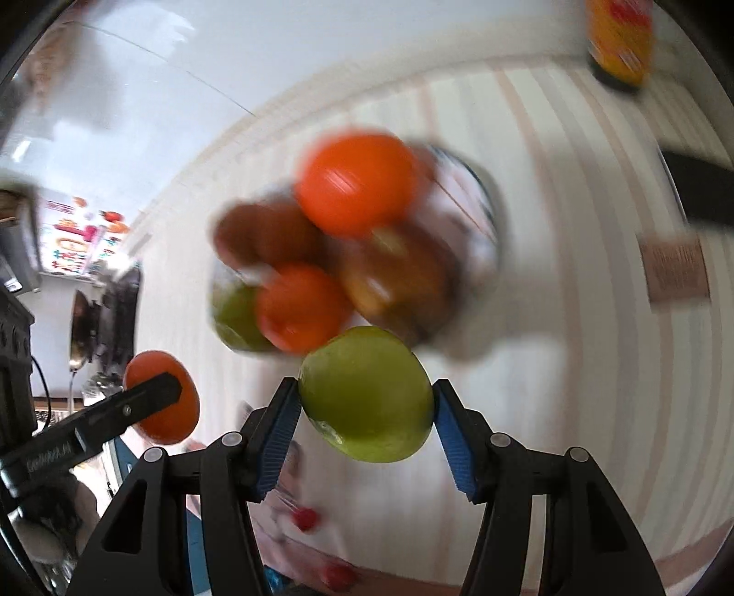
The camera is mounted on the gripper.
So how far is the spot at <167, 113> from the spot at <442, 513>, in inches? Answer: 19.7
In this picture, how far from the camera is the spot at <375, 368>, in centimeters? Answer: 8.7
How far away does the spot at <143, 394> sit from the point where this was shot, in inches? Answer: 4.1
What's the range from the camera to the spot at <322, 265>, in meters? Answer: 0.195
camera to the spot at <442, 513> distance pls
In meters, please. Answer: 0.162
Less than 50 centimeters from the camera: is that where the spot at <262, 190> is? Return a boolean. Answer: true
